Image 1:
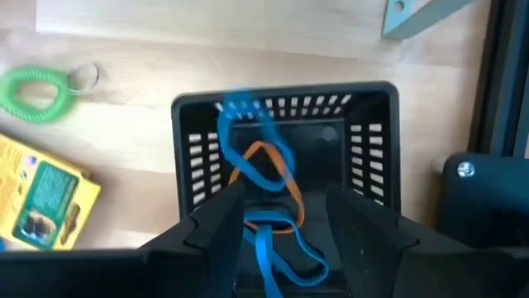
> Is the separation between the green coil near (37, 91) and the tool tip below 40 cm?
Yes
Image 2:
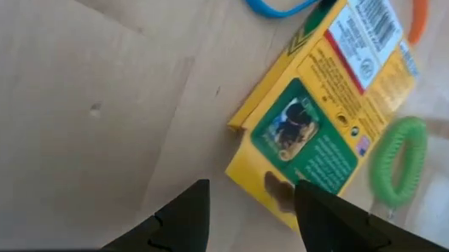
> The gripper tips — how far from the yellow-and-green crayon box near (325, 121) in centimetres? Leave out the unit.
4.5
